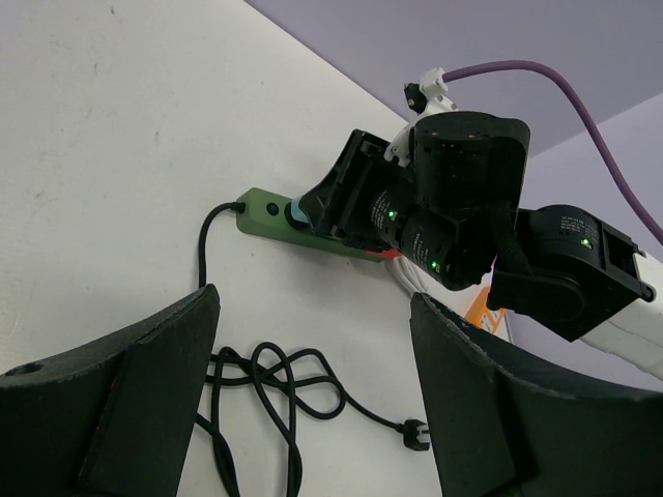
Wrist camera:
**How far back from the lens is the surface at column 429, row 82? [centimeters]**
33.4 centimeters

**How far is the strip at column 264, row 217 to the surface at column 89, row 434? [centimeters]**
39.3 centimeters

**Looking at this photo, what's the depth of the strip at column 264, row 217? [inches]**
17.9 inches

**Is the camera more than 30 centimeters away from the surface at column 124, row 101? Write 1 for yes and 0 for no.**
1

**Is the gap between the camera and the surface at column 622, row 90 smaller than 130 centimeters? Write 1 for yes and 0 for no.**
1

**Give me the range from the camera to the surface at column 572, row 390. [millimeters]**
62 millimeters

